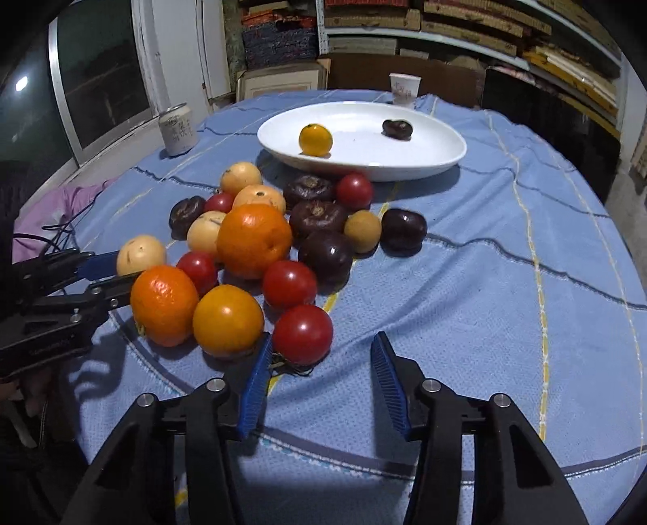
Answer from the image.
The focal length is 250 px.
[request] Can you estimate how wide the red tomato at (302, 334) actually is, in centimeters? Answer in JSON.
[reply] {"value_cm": 3}
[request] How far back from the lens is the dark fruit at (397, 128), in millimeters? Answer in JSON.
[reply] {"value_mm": 284}
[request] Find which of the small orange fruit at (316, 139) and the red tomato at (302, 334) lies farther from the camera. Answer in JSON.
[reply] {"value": "small orange fruit"}
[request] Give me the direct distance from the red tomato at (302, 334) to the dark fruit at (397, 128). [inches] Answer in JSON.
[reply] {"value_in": 12}
